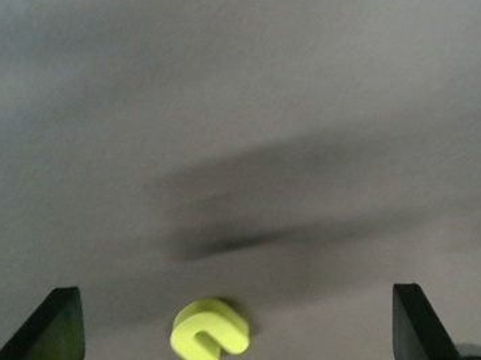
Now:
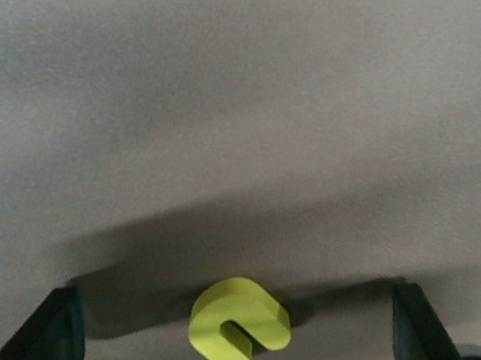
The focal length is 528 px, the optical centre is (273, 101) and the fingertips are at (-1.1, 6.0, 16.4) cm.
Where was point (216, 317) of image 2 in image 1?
[192, 328]
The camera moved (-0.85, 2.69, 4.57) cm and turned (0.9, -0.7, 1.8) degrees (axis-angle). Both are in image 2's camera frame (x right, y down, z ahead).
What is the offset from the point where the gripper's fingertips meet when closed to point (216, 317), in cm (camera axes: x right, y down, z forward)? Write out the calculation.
In image 1: (192, 328)
Lens distortion: small
Corrected for the turn = (192, 328) rotated by (-0.9, 0.7, -1.8) degrees = (205, 340)
Shift in y = 340 - 317 = 23 px
Pixels from centre = 340 - 101 = 239 px
Depth = (focal length · move down - pixels from centre · move ahead) / shift = (528 · 2.69 - 239 · 4.57) / 23 = (1420.32 - 1092.23) / 23 = 328.09 / 23 = 14.3 cm
Right of the camera = (x - centre x) · depth / focal length = (216 - 273) · 14.3 / 528 = -1.5 cm
Down from the camera = (y - centre y) · depth / focal length = (317 - 101) · 14.3 / 528 = 5.9 cm
From the fingertips = (right, down, depth) - fingertips = (-1.5, 5.9, 14.3) - (-1.1, 6.0, 16.4) = (-0.4, -0.1, -2.1) cm
If I closed now, would that point be between the fingertips? yes
